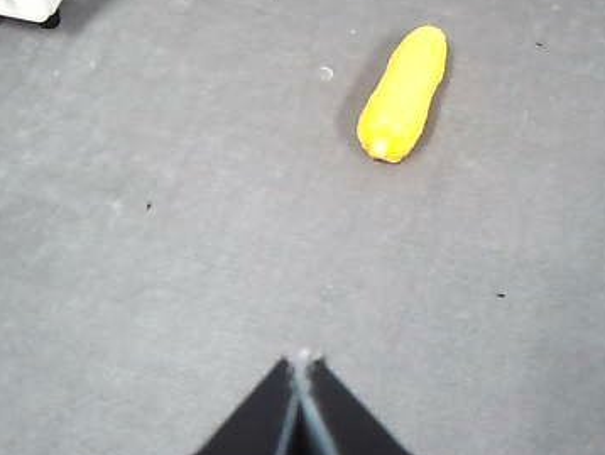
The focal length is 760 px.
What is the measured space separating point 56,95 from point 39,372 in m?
0.224

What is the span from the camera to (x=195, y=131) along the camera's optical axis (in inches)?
22.31

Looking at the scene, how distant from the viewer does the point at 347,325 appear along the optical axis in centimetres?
48.6

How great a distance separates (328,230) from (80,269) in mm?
167

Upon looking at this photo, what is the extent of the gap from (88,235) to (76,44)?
0.182 metres

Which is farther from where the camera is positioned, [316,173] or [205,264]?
[316,173]

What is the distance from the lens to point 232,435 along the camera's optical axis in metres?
0.099

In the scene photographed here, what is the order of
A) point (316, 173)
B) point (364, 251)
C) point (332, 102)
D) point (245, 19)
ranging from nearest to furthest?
1. point (364, 251)
2. point (316, 173)
3. point (332, 102)
4. point (245, 19)

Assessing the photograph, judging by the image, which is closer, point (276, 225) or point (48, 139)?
point (276, 225)

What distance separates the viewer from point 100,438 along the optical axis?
441 mm

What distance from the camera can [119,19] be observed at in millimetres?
628

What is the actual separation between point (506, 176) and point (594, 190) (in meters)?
0.063

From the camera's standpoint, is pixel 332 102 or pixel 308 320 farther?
pixel 332 102

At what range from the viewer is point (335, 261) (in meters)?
0.511

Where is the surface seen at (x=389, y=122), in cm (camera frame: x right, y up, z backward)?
(6.1, 7.3, -53.2)

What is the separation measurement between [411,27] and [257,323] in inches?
11.70

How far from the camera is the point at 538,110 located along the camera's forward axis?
1.926 feet

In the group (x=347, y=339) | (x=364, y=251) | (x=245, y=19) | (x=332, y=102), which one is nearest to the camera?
(x=347, y=339)

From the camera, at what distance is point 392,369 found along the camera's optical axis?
471mm

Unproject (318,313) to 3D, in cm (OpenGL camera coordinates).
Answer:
(1.0, -5.6, -48.9)

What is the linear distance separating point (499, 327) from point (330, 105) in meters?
0.212

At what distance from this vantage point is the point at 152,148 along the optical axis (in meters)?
0.558

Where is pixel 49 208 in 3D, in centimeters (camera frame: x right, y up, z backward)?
(-17.4, 1.3, -52.6)
